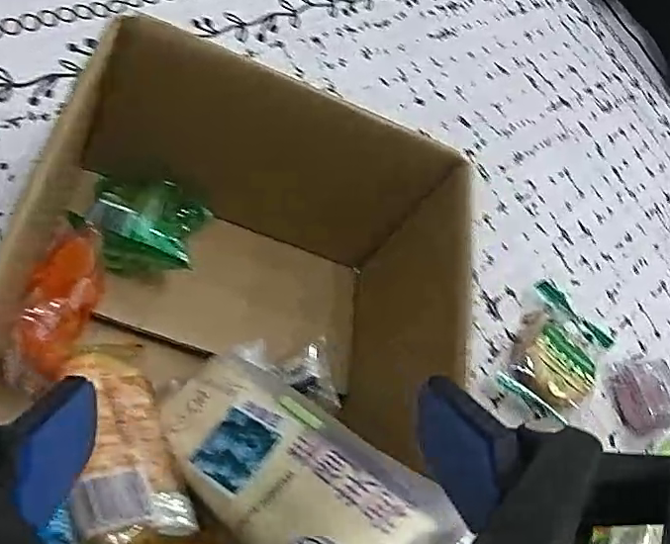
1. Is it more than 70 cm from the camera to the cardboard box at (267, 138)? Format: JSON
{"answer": false}
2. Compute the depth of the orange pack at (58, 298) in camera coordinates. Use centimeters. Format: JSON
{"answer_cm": 24.3}
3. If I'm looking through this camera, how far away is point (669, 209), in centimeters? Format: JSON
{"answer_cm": 53.8}
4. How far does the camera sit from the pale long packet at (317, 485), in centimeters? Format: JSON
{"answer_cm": 20.7}
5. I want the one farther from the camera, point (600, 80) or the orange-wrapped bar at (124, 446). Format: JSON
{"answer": "point (600, 80)"}
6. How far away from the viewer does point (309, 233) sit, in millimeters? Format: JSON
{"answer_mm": 338}
